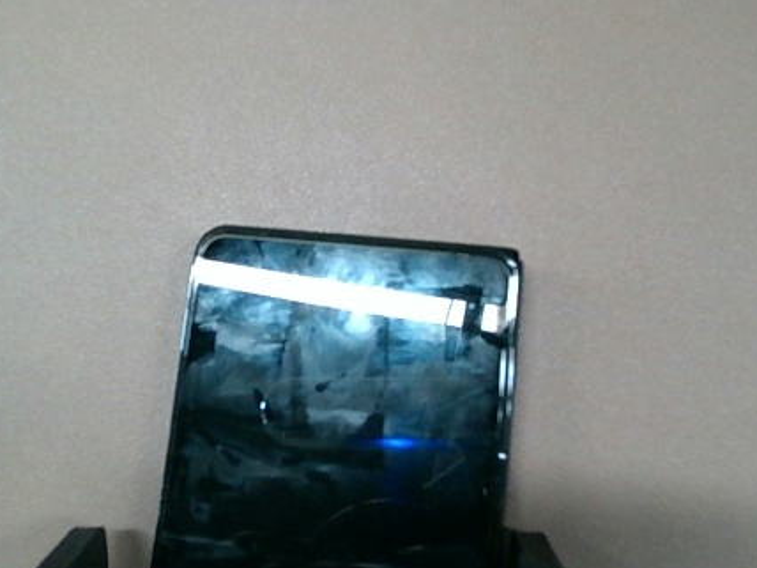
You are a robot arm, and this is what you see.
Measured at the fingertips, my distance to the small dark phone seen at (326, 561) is 2.1cm.
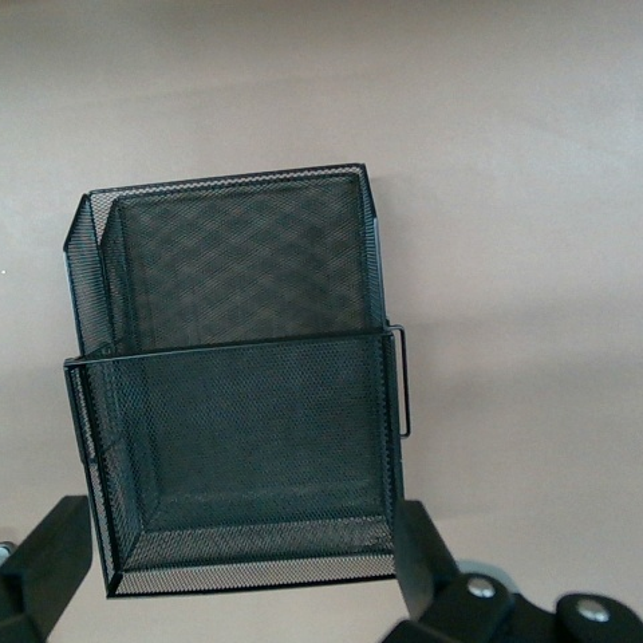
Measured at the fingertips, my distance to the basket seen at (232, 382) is 38.0cm.
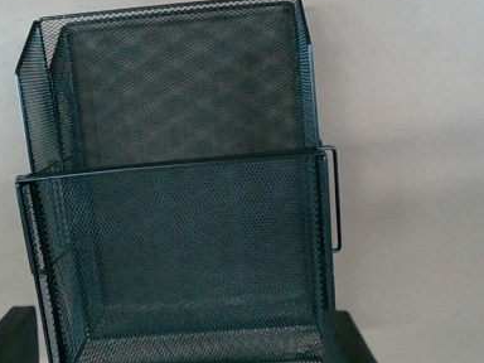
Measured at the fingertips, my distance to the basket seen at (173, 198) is 38.0cm.
